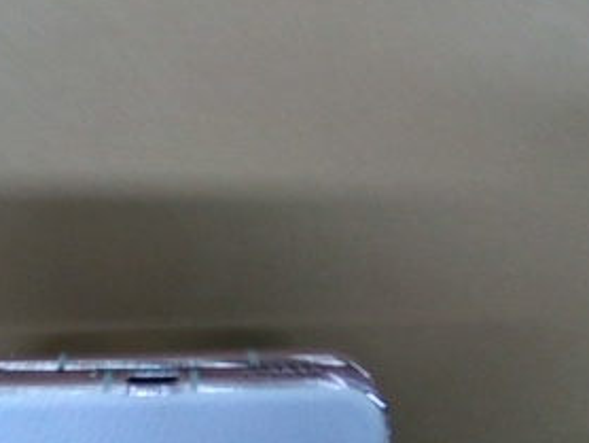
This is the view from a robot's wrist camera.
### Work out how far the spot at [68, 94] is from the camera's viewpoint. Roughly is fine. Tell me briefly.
165 mm from the camera.

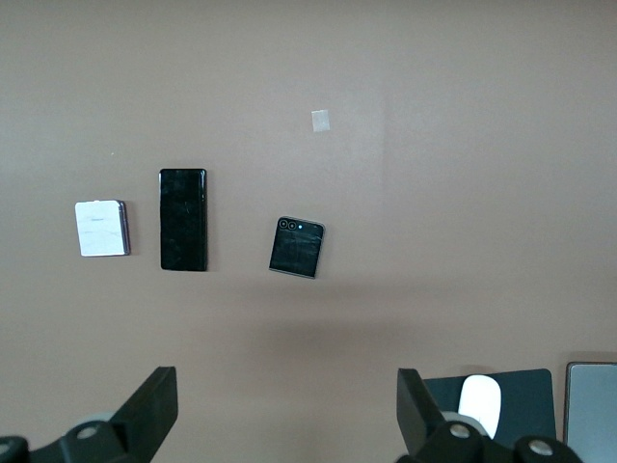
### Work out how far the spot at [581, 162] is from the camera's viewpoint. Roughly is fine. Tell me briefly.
527 mm from the camera.

